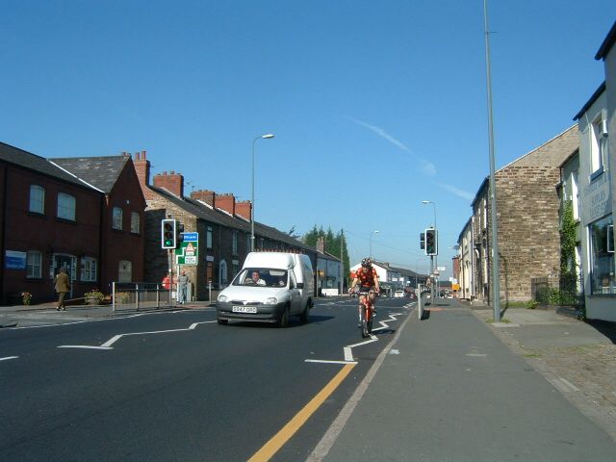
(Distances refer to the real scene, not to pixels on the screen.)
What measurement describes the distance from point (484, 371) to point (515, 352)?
7.58 feet

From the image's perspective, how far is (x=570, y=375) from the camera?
8922mm

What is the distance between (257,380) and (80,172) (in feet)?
104

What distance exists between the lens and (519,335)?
1438 centimetres

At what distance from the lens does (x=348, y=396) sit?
7641mm

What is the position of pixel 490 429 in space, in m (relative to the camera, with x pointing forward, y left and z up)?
(5.98, -1.75, -1.91)

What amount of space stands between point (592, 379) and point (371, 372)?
3038 millimetres

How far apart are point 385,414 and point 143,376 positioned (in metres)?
3.53

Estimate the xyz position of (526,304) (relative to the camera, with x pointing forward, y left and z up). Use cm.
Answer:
(2692, -940, -318)

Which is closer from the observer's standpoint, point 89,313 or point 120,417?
point 120,417

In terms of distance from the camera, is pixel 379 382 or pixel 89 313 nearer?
pixel 379 382

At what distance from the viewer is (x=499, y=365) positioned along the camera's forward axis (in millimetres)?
10023

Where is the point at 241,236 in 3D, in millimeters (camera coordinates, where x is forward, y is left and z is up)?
(52844, 5662, -448)

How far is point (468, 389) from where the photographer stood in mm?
8031

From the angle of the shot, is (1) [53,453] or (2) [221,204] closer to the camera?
(1) [53,453]

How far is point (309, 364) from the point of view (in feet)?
33.2

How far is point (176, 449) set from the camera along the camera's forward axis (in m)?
5.23

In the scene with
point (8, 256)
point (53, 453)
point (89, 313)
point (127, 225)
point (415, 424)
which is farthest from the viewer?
point (127, 225)

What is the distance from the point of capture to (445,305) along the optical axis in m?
33.3

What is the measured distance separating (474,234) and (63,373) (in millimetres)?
36084

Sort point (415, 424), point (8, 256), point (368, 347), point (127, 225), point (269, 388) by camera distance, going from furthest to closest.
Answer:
1. point (127, 225)
2. point (8, 256)
3. point (368, 347)
4. point (269, 388)
5. point (415, 424)

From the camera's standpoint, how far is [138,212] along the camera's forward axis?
3931 cm

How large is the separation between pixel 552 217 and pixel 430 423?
2505 centimetres
